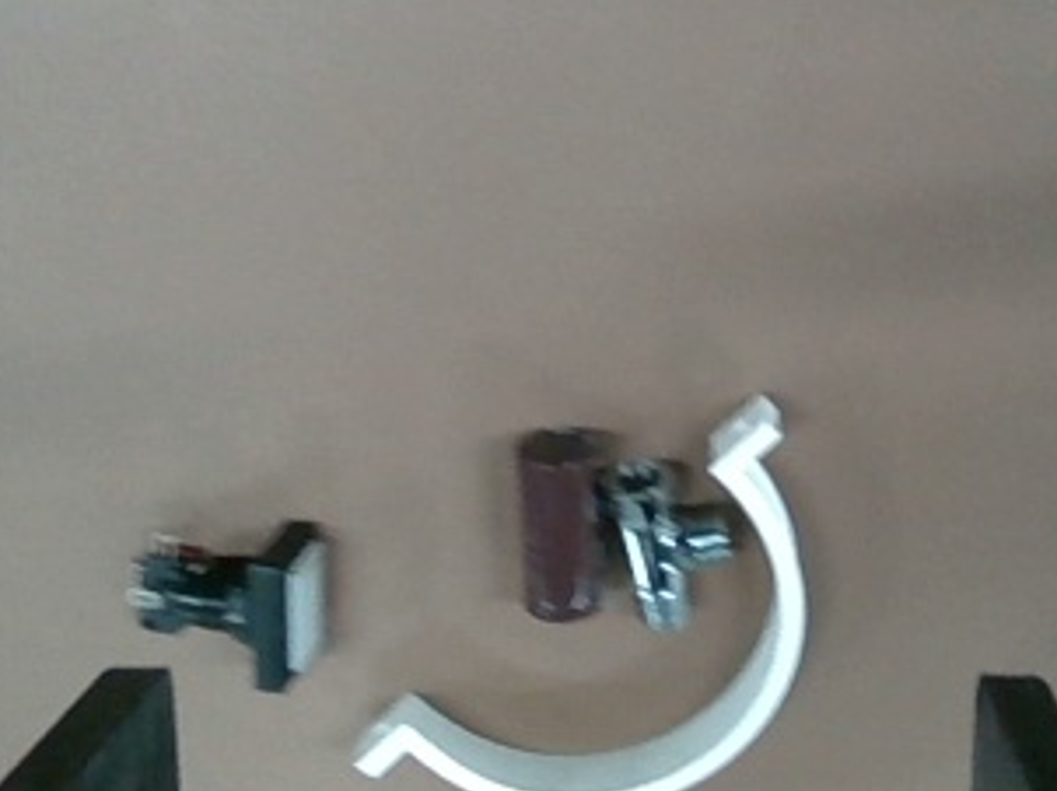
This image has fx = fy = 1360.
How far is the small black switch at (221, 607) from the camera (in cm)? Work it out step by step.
True span ≈ 6.6 cm
Opposite edges: (134, 607), (327, 607)
Apparent span = 327 − 134 = 193 px
Depth = focal length × true span / apparent span = 1360 × 6.6 / 193 = 46.5 cm
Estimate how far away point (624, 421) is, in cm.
47.5
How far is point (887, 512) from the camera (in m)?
0.487
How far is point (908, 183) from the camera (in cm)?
45.4
